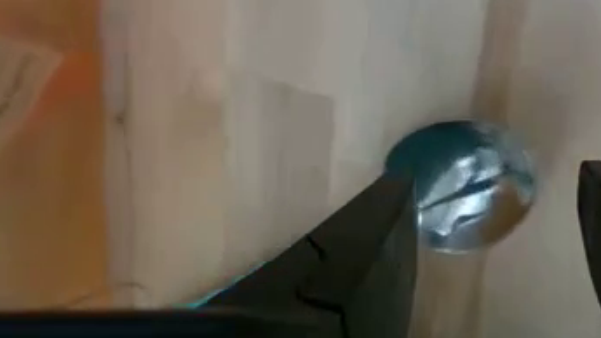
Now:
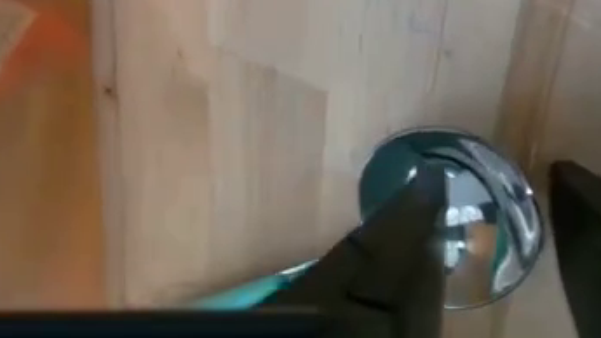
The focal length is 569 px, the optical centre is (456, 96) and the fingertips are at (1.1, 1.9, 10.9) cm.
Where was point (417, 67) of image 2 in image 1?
[409, 70]
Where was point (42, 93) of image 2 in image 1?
[63, 123]
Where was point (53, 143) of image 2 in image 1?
[70, 168]
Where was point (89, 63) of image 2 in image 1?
[100, 97]
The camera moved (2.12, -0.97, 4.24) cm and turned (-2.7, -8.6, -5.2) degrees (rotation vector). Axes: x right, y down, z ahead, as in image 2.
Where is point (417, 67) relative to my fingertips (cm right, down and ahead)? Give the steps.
In image 1: (409, 70)
Lens distortion: small
Corrected for the turn = (409, 70) rotated by (2.7, 8.6, 5.2) degrees = (498, 43)
Disparity in x = 498 - 417 = 81 px
Pixels from centre = 498 - 456 = 42 px
Depth = (focal length × move right - pixels from centre × move ahead) / disparity = (569 × 2.12 - 42 × 4.24) / 81 = (1206.28 - 178.08) / 81 = 1028.2 / 81 = 12.7 cm
Right of the camera = (x - centre x) × depth / focal length = (417 - 456) × 12.7 / 569 = -0.9 cm
Down from the camera = (y - centre y) × depth / focal length = (67 - 96) × 12.7 / 569 = -0.6 cm
From the fingertips = (right, down, depth) - fingertips = (-0.9, -0.6, 12.7) - (1.1, 1.9, 10.9) = (-2.0, -2.5, 1.8) cm
Between the fingers? no
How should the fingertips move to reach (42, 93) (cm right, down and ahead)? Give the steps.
In image 1: (63, 123)
Lens distortion: small
Corrected for the turn = (63, 123) rotated by (2.7, 8.6, 5.2) degrees = (178, 66)
Disparity in x = 178 - 42 = 136 px
Pixels from centre = 178 - 456 = -278 px
Depth = (focal length × move right - pixels from centre × move ahead) / disparity = (569 × 2.12 - (-278) × 4.24) / 136 = (1206.28 - (-1178.72)) / 136 = 2385 / 136 = 17.5 cm
Right of the camera ≈ -12.9 cm
Down from the camera ≈ -0.1 cm
From the fingertips = (right, down, depth) - fingertips = (-12.9, -0.1, 17.5) - (1.1, 1.9, 10.9) = (-14.0, -2.0, 6.6) cm
Between the fingers? no
